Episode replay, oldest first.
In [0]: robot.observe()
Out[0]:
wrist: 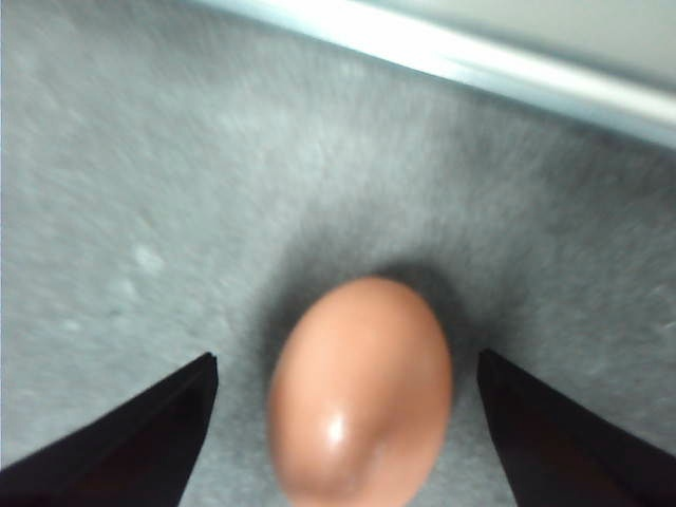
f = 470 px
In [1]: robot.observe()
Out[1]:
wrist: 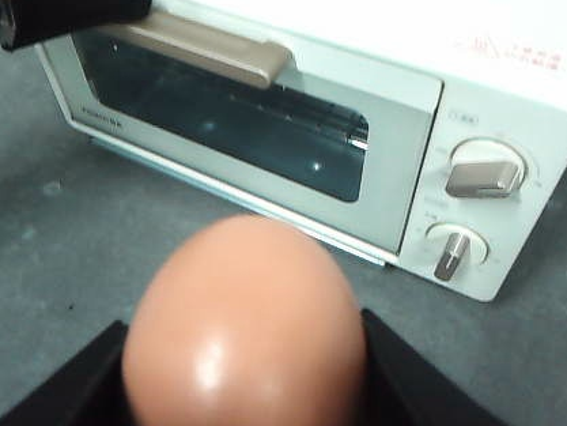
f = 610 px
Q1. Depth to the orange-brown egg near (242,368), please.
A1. 8.9 cm

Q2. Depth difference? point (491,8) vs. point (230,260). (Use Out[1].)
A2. 21.9 cm

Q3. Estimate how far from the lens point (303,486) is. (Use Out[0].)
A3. 10.8 cm

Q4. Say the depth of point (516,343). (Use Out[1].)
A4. 43.3 cm

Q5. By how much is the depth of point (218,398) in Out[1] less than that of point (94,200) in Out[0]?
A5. 7.1 cm

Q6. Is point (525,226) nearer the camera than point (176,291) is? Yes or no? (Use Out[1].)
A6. no

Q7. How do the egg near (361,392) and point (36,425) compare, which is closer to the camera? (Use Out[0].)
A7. the egg near (361,392)

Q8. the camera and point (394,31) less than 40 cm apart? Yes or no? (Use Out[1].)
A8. yes

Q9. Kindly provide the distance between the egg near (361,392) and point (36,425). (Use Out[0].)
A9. 10.9 cm

